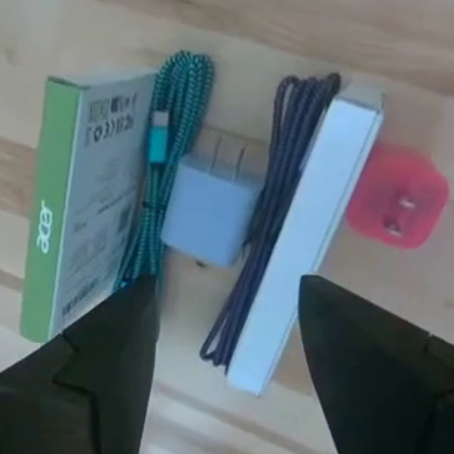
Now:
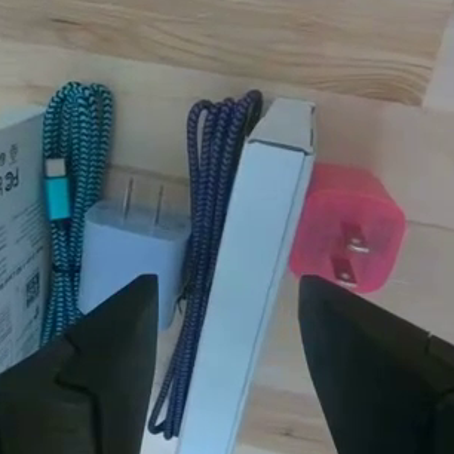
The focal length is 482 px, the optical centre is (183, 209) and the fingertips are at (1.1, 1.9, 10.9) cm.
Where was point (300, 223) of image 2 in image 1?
[360, 182]
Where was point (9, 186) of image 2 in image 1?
[127, 126]
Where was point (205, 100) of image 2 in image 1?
[293, 75]
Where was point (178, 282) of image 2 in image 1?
[247, 227]
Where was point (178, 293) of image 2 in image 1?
[246, 236]
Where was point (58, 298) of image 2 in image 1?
[143, 231]
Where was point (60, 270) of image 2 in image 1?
[148, 206]
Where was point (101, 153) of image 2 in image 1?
[199, 112]
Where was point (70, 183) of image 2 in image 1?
[170, 133]
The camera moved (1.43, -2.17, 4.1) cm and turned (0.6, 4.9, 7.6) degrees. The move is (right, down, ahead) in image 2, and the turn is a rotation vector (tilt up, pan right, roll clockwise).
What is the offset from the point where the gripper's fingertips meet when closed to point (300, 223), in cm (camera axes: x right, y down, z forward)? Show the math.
Match in image 1: (360, 182)
Lens distortion: small
Without the rotation = (360, 182) rotated by (-0.6, -4.9, -7.6) degrees = (310, 168)
Parallax in y = 168 - 223 = -55 px
Pixels from centre = 168 - 209 = -41 px
Depth = (focal length * move down - pixels from centre * move ahead) / parallax = (482 * (-2.17) - (-41) * 4.1) / (-55) = (-1045.94 - (-168.1)) / (-55) = -877.84 / (-55) = 16.0 cm
Right of the camera = (x - centre x) * depth / focal length = (300 - 183) * 16.0 / 482 = 3.9 cm
Down from the camera = (y - centre y) * depth / focal length = (223 - 209) * 16.0 / 482 = 0.5 cm
From the fingertips = (right, down, depth) - fingertips = (3.9, 0.5, 16.0) - (1.1, 1.9, 10.9) = (2.8, -1.4, 5.1) cm
Is that point where the fingertips would close? no
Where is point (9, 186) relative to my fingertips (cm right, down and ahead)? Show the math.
Match in image 1: (127, 126)
Lens distortion: small
Without the rotation = (127, 126) rotated by (-0.6, -4.9, -7.6) degrees = (75, 141)
Parallax in x = 75 - 9 = 66 px
Pixels from centre = 75 - 183 = -108 px
Depth = (focal length * move right - pixels from centre * move ahead) / parallax = (482 * 1.43 - (-108) * 4.1) / 66 = (689.26 - (-442.8)) / 66 = 1132.06 / 66 = 17.2 cm
Right of the camera = (x - centre x) * depth / focal length = (9 - 183) * 17.2 / 482 = -6.2 cm
Down from the camera = (y - centre y) * depth / focal length = (186 - 209) * 17.2 / 482 = -0.8 cm
From the fingertips = (right, down, depth) - fingertips = (-6.2, -0.8, 17.2) - (1.1, 1.9, 10.9) = (-7.3, -2.7, 6.3) cm
Is that point where the fingertips would close? no
